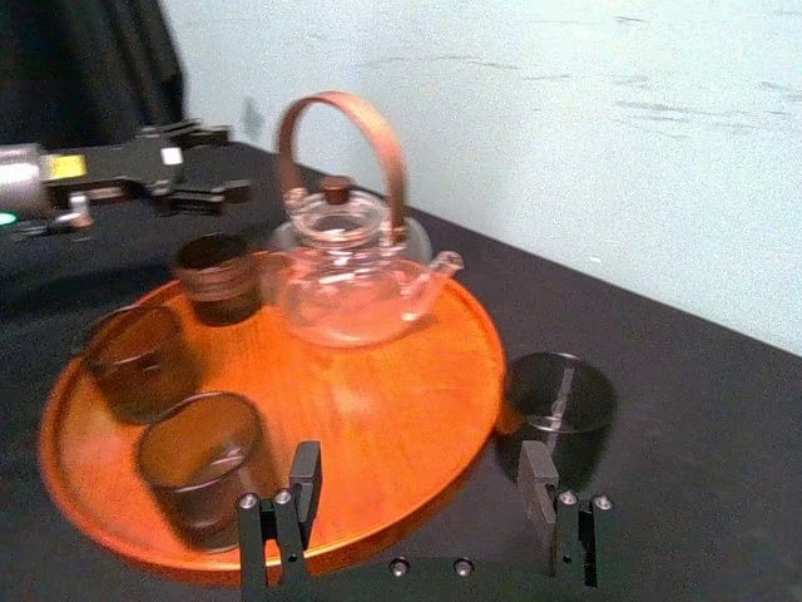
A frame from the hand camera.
- From the teapot at pixel x=355, y=285, how far is the round wooden tray at pixel x=399, y=413?
- 4.0 in
- How long is the teapot at pixel x=355, y=285 from one end to the other?
- 7.3 in
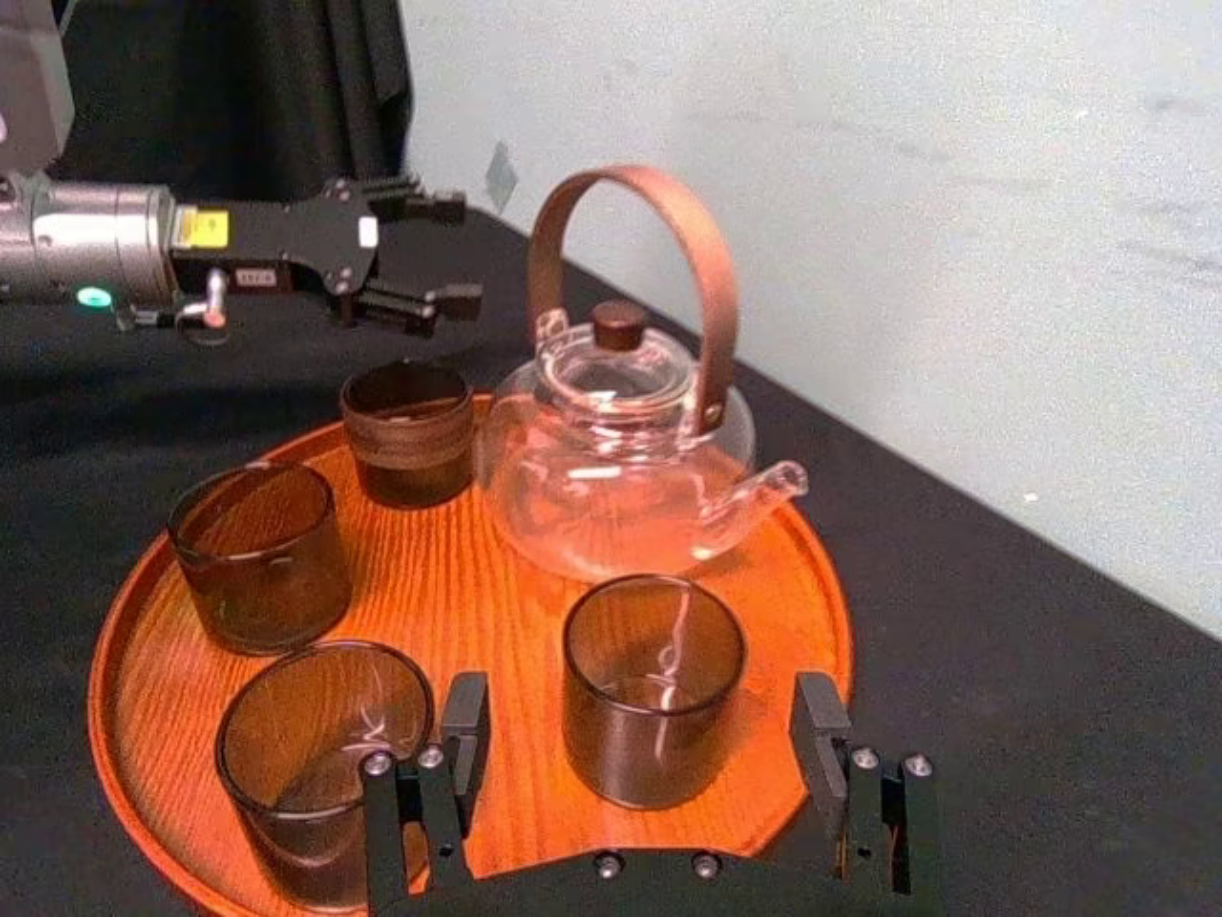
- From the dark tumbler at pixel x=655, y=650, how far is the round wooden tray at pixel x=443, y=591?
- 4.5 in
- How long is the dark tumbler at pixel x=655, y=650 from one end to the other?
- 3.3 in
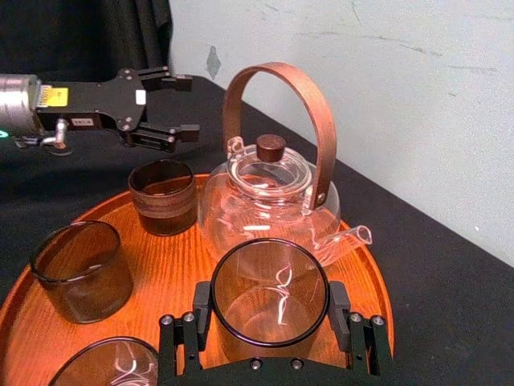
- From the dark tumbler at pixel x=79, y=265, how far is the teapot at pixel x=265, y=193?
- 7.5 in
